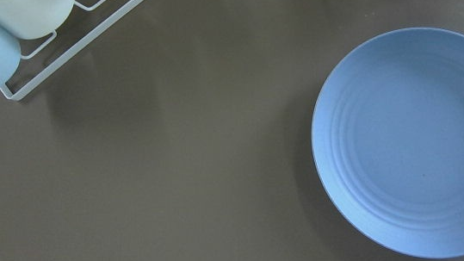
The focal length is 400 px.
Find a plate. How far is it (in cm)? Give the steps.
Location: (429, 133)
Edges: (429, 28), (429, 257)
Span in pixels = 257 - 28 = 229 px
Real span ≈ 22.0 cm
Distance from the camera = focal length · real span / span in pixels = 400 · 22.0 / 229 = 38.4 cm
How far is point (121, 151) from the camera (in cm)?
42.4
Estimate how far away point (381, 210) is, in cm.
39.1
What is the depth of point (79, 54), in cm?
44.5
